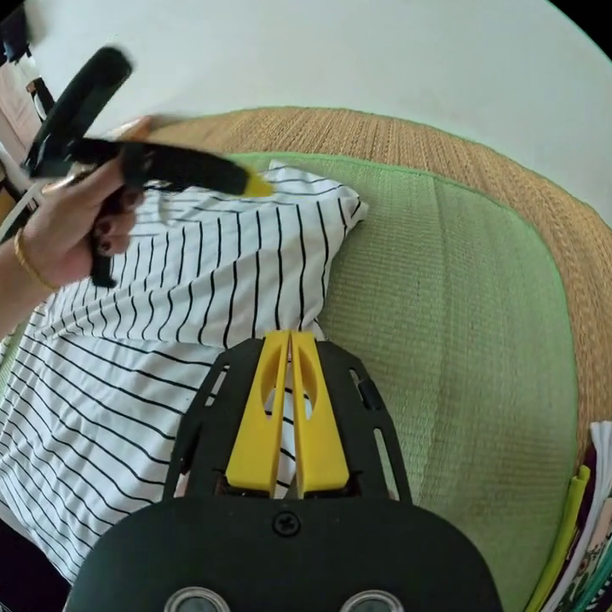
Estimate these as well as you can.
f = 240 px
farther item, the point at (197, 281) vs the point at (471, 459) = the point at (197, 281)
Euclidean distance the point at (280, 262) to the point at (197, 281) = 0.11 m
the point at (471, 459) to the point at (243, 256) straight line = 0.34 m
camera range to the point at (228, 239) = 0.32 m
